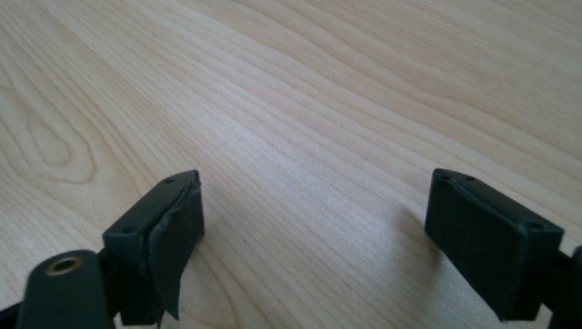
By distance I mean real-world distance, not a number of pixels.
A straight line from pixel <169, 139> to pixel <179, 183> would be fifty-one millimetres long.
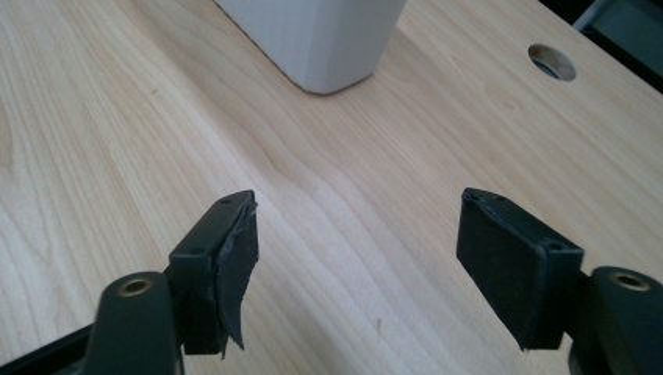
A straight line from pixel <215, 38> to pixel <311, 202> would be one hundred thirty-five millimetres long.
